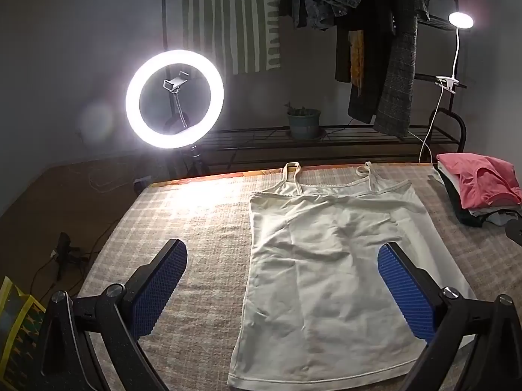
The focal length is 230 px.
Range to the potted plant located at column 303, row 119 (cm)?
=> 96.8
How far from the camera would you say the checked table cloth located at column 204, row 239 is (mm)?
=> 411
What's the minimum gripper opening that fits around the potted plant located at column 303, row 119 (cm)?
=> 13.3
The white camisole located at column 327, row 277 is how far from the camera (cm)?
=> 30.5
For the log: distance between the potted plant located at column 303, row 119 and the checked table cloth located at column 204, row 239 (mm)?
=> 713
